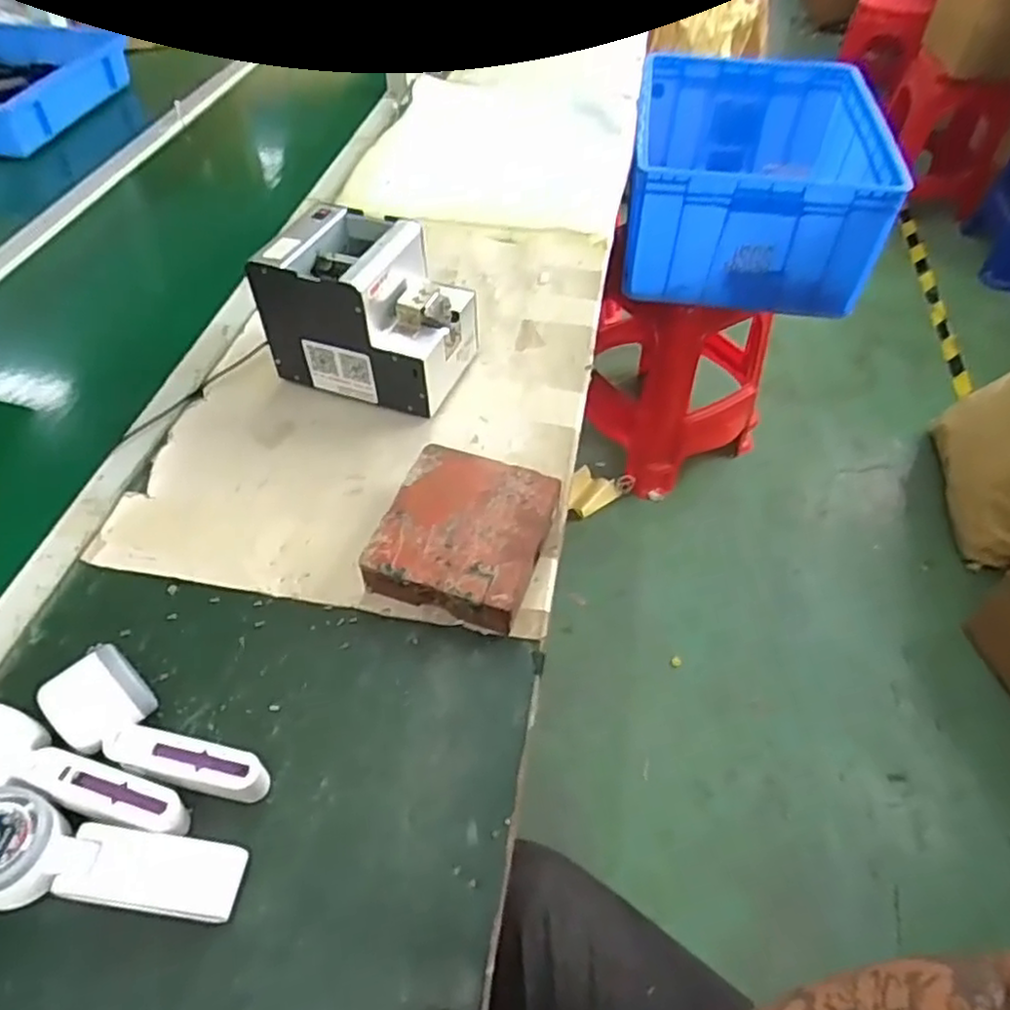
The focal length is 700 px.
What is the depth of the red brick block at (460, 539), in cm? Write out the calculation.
Endpoints: (387, 510), (538, 559)
True span ≈ 13.6 cm
Apparent span = √((538 − 387)² + (559 − 510)²) = 159 px
Distance from the camera = focal length × true span / apparent span = 700 × 13.6 / 159 = 59.9 cm
